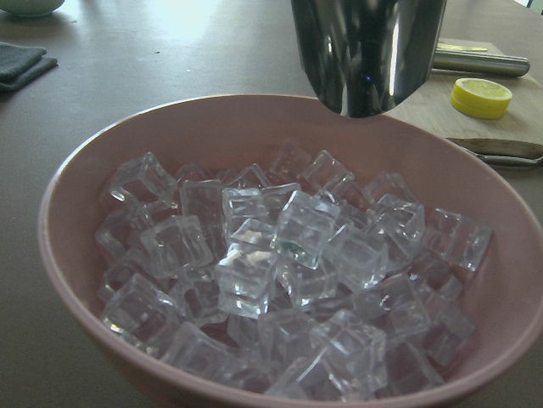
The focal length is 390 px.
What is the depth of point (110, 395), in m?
0.192
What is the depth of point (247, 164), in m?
0.252
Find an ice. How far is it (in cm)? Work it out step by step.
Position in the image: (140, 180)
Edge pixels: (113, 176), (175, 179)
Span in pixels = √((175 − 113)² + (179 − 176)²) = 62 px
True span ≈ 3.1 cm
Depth = focal length × true span / span in pixels = 390 × 3.1 / 62 = 19.5 cm
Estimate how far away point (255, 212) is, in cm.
20.4
